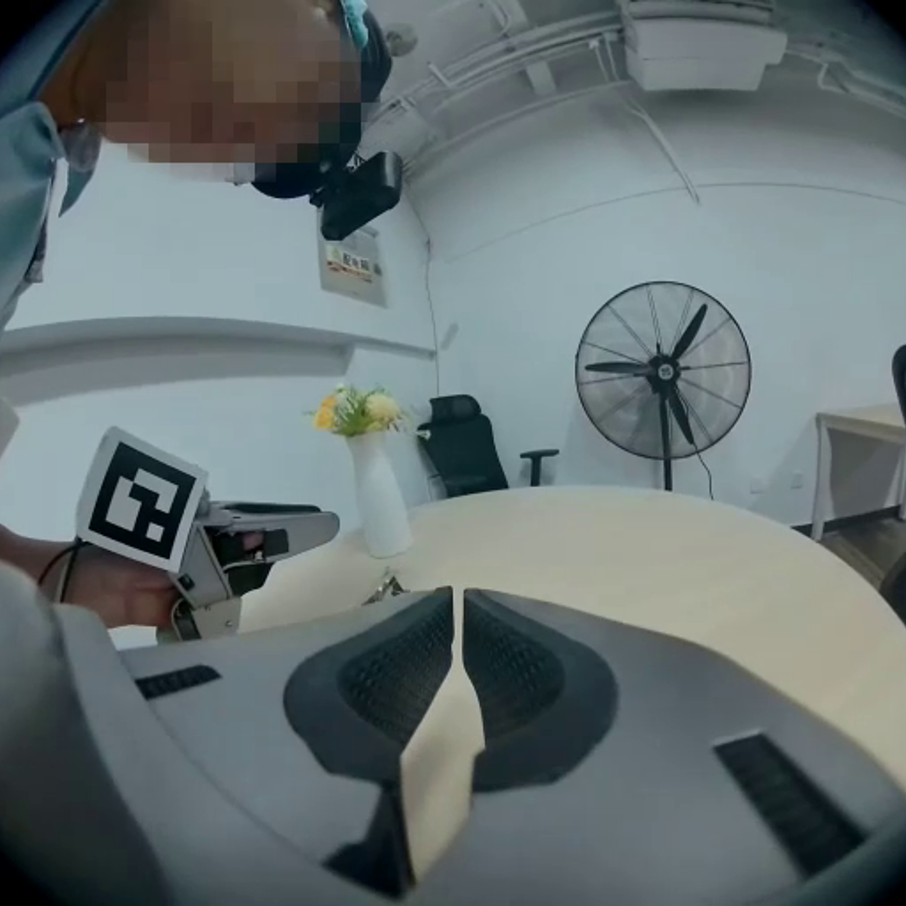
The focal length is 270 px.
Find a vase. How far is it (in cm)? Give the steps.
Location: (388, 537)
Edges: (357, 499), (401, 490)
Size in the image = √((401 - 357)² + (499 - 490)²) = 45 px
Actual size ≈ 8.7 cm
Distance from the camera = focal length × actual size / size in the image = 270 × 8.7 / 45 = 52.2 cm
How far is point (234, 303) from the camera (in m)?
0.698
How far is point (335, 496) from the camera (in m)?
1.201
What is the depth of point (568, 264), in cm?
137.0
